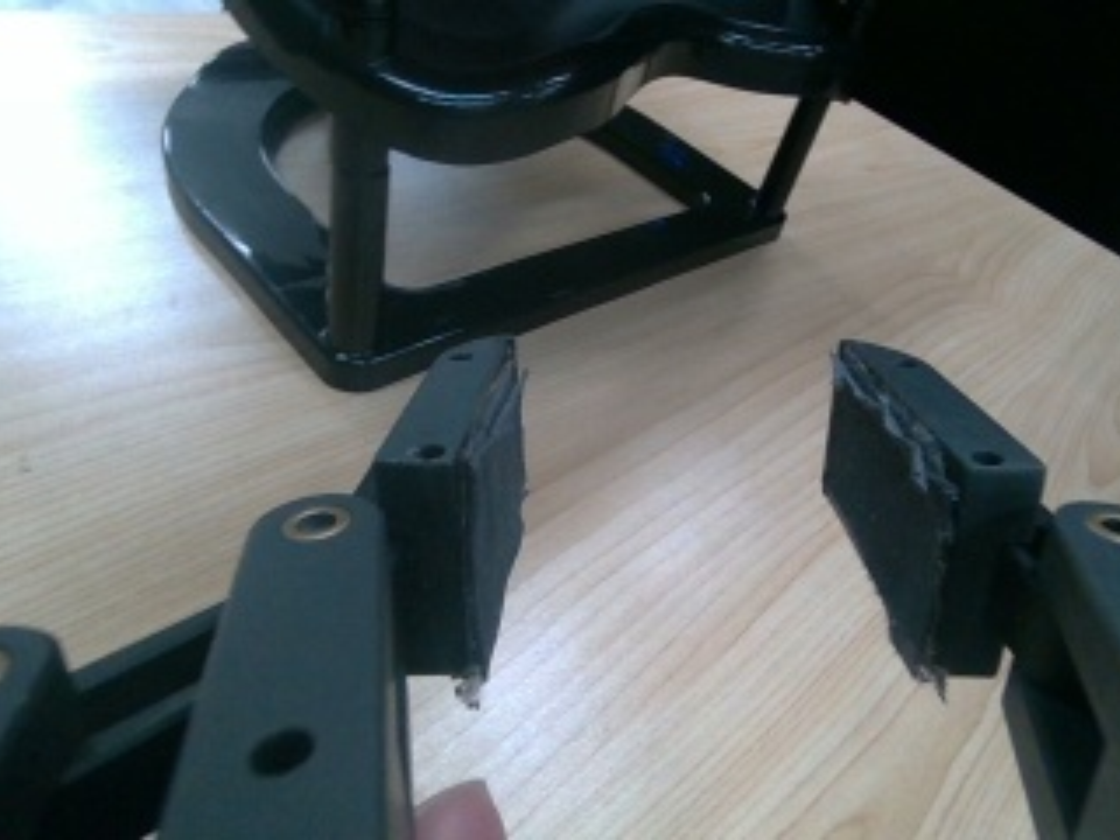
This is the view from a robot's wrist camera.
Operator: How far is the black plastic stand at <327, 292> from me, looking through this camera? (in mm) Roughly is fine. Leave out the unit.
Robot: 237
